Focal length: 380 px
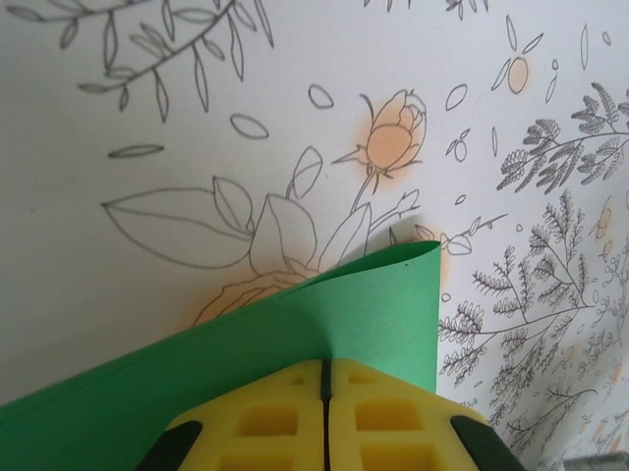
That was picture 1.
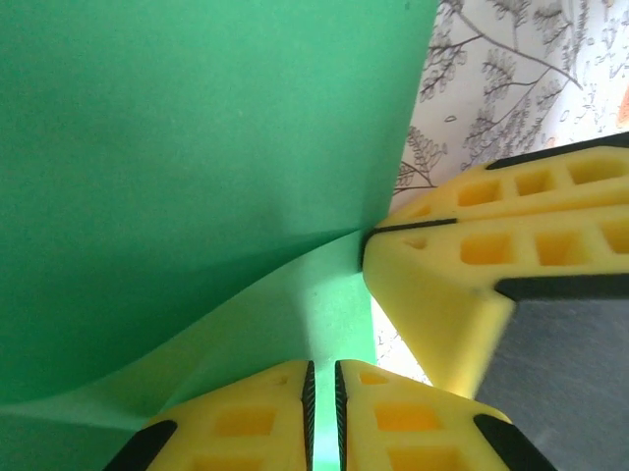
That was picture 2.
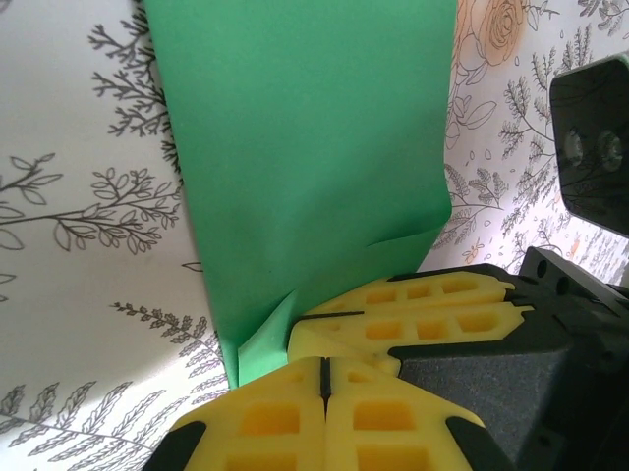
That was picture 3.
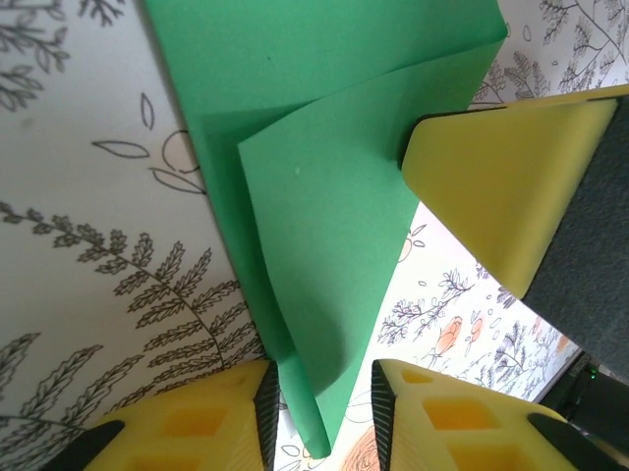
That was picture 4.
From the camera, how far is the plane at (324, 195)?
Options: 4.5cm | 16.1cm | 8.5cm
8.5cm
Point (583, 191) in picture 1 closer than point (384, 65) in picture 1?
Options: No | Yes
No
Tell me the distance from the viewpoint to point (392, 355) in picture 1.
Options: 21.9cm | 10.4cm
10.4cm
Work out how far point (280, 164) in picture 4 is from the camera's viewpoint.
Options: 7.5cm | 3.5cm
7.5cm
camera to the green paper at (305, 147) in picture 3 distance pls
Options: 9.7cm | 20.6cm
9.7cm
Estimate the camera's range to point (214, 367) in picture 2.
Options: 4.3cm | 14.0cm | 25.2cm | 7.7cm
7.7cm
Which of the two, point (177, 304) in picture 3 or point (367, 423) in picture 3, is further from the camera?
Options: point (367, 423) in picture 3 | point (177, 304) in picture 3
point (177, 304) in picture 3
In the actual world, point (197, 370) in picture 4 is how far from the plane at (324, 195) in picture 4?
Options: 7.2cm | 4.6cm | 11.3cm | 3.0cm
4.6cm
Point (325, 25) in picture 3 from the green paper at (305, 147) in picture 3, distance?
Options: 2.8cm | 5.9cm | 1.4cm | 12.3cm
2.8cm
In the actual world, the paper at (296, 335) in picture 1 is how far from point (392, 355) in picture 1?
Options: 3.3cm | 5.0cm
3.3cm
